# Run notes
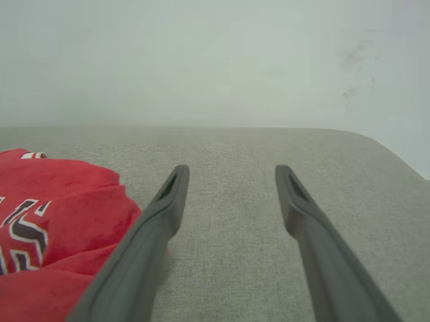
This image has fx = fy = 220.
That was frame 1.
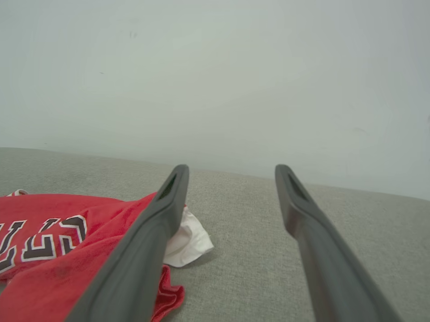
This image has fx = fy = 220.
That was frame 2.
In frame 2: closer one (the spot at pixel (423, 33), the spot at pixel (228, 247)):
spot at pixel (228, 247)
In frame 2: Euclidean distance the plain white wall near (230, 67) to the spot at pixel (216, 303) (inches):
18
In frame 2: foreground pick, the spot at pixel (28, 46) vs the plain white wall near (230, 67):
plain white wall near (230, 67)
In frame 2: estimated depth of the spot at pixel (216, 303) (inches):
8
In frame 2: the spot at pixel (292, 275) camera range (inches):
9
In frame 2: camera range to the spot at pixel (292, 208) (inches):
3
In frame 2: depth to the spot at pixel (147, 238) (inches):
3
